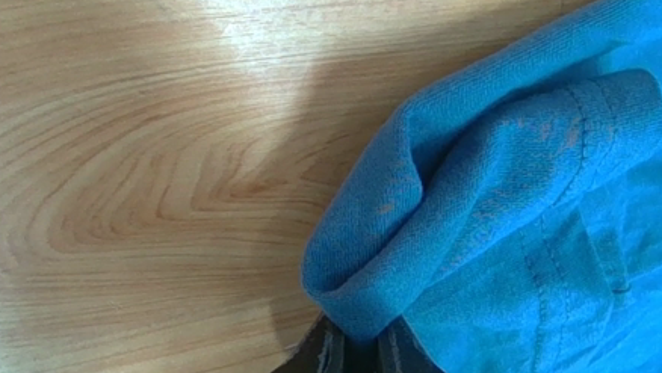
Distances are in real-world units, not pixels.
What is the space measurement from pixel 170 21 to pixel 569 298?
139mm

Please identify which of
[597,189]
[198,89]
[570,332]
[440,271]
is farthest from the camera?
[570,332]

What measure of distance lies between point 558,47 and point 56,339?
0.12 m

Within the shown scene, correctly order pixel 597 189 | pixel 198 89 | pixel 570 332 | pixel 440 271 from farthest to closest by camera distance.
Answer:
pixel 570 332, pixel 597 189, pixel 440 271, pixel 198 89

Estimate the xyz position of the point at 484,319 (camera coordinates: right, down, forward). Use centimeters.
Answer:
(4.3, 3.7, 17.8)

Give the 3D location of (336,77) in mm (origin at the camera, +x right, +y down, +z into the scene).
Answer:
(1, -21, 127)

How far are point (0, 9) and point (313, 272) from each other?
73 millimetres

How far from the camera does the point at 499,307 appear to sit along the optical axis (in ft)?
0.58

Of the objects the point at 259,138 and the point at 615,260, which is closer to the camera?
the point at 259,138

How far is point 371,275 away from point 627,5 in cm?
8.0

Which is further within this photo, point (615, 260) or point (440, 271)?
point (615, 260)

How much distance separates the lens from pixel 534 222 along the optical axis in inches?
6.61

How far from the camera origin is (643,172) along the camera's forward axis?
0.18 m

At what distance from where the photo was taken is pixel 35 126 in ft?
0.36

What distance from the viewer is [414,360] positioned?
105 mm

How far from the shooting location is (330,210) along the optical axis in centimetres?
13.7

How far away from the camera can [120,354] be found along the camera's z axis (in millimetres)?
147

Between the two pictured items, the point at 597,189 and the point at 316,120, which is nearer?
the point at 316,120

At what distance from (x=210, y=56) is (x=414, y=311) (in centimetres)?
8.3

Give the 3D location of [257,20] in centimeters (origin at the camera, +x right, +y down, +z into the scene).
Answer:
(-1.2, -2.8, 11.4)

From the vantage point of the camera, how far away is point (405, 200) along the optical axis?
134mm

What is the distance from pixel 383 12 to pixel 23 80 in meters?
0.06

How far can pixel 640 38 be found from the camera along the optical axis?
0.15 meters
